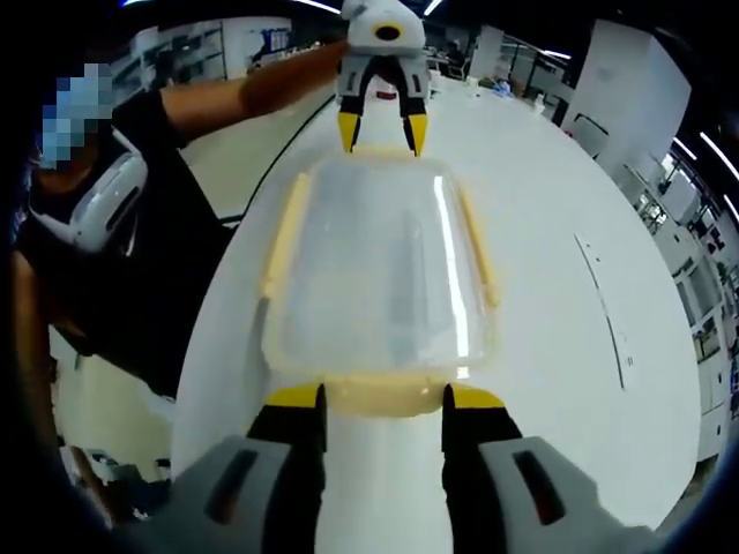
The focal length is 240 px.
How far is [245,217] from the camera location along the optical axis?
0.313 meters

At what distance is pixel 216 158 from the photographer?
2.013m

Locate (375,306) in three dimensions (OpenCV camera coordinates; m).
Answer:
(-0.005, 0.024, 0.226)

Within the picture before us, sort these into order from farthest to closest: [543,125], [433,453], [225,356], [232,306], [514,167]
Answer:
[543,125], [514,167], [232,306], [225,356], [433,453]

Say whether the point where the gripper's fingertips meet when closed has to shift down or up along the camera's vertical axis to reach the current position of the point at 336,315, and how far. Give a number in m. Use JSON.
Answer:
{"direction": "up", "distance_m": 0.023}

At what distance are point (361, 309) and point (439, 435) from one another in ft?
0.454

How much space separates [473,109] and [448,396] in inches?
40.53

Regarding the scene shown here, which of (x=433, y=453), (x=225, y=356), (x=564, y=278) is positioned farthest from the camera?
(x=564, y=278)

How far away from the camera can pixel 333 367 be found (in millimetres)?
198

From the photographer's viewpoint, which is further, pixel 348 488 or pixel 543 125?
pixel 543 125

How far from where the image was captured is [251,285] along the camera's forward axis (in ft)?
0.831

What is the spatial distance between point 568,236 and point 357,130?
406mm

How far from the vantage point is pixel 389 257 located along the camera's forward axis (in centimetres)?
25.0

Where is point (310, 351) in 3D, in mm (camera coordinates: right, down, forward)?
(-63, 63, 203)

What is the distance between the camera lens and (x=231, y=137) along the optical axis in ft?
7.633

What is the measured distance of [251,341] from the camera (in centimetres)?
21.8

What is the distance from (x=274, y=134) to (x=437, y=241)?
9.708 ft

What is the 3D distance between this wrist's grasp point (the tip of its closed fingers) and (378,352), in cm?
8.2

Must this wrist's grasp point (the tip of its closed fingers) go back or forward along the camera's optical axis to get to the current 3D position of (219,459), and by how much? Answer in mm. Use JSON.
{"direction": "back", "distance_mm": 84}

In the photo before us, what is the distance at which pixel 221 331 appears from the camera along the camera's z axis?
0.718ft

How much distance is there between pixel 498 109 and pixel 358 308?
3.850 ft

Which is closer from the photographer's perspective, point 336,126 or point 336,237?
point 336,237

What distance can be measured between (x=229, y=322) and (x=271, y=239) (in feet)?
0.399

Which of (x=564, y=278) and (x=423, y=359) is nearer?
(x=423, y=359)

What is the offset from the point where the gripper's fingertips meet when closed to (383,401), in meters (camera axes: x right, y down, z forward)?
(-0.010, 0.007, -0.013)

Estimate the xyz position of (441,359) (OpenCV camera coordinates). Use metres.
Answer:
(0.055, 0.072, 0.210)

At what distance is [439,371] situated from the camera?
20.6cm
